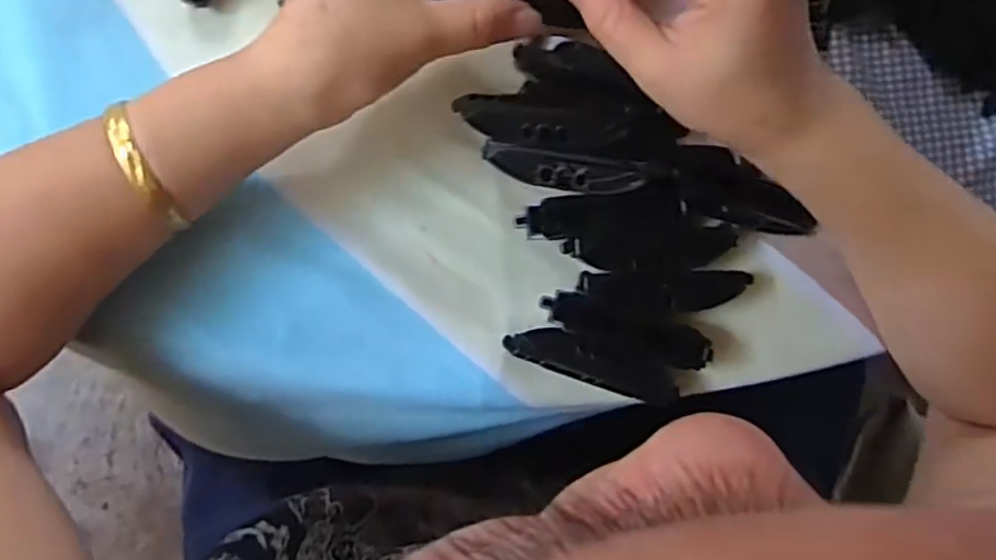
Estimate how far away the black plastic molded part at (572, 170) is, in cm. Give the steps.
Endpoints: (481, 149), (659, 175)
Real size ~ 8.1 cm
Apparent size = sqrt((659 - 481)**2 + (175 - 149)**2) = 180 px
Focal length ~ 720 px
Depth = focal length * real size / apparent size = 720 * 8.1 / 180 = 32.4 cm
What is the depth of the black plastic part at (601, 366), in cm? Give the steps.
Endpoints: (505, 336), (679, 396)
Real size ~ 8.3 cm
Apparent size = sqrt((679 - 505)**2 + (396 - 336)**2) = 184 px
Depth = focal length * real size / apparent size = 720 * 8.3 / 184 = 32.5 cm
